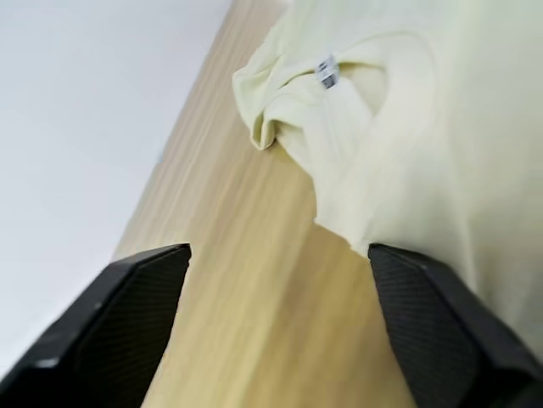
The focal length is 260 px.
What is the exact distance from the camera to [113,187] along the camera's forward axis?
0.537 meters

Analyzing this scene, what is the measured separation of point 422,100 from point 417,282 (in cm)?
7.7

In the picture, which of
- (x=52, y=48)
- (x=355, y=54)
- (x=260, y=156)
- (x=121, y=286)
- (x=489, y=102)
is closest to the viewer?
(x=121, y=286)

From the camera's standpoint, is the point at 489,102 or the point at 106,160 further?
the point at 106,160

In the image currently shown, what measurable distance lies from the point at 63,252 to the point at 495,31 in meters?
0.690

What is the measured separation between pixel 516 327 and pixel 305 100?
0.146m

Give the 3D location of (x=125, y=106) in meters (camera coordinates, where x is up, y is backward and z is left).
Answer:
(0.234, -0.531, 0.312)

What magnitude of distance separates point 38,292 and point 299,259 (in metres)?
0.629

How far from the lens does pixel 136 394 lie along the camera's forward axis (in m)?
0.065

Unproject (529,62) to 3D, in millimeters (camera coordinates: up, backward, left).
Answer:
(58, -92, -93)

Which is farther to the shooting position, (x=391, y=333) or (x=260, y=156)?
(x=260, y=156)

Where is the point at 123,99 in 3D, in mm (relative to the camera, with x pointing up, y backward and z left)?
(247, -528, 314)

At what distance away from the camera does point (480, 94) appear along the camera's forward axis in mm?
98

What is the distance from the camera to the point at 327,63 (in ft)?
0.506

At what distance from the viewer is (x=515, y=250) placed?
85 millimetres

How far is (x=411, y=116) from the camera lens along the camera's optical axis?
0.103 meters

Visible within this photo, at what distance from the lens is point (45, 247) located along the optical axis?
1.673 ft

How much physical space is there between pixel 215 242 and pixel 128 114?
0.456 meters

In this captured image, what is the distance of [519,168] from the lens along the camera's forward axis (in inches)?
3.50

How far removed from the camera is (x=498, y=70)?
0.097 metres

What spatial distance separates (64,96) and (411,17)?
1.997 ft

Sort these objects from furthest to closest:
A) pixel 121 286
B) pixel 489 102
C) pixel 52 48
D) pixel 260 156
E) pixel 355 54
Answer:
pixel 52 48 → pixel 260 156 → pixel 355 54 → pixel 489 102 → pixel 121 286

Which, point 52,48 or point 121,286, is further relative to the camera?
point 52,48
